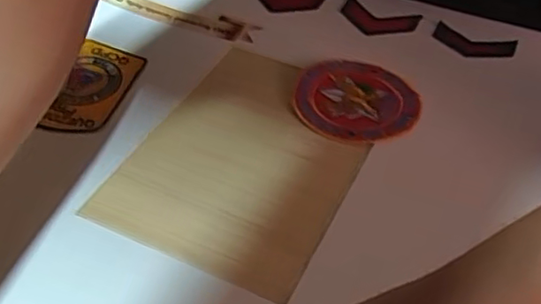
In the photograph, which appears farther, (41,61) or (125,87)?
(125,87)

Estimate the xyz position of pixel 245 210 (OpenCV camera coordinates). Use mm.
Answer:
(-16, 36, 374)

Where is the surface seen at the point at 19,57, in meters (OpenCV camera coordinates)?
(-0.125, -0.047, 0.301)

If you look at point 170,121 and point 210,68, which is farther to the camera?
point 210,68

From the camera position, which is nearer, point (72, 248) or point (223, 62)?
point (72, 248)

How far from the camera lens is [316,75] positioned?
458 mm

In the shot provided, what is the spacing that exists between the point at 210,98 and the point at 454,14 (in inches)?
9.05

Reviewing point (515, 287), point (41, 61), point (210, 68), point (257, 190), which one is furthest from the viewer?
point (210, 68)

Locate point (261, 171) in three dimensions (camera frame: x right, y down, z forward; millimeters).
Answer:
(-6, 13, 398)

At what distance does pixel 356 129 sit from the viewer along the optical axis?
0.42 meters

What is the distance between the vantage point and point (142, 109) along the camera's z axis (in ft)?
1.41

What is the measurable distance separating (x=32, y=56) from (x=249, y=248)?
157 mm

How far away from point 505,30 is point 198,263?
0.33 meters

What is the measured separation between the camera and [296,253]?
0.35 m

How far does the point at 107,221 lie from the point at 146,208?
0.03 m

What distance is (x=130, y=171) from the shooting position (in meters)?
0.39

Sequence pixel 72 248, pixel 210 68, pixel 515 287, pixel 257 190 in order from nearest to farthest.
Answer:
pixel 515 287 < pixel 72 248 < pixel 257 190 < pixel 210 68

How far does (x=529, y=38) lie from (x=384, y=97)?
151mm

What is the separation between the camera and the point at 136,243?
1.152ft

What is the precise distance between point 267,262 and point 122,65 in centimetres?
21.0

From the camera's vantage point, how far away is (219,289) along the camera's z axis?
327 millimetres

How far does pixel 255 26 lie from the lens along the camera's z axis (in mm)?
512

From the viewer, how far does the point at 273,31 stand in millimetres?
511
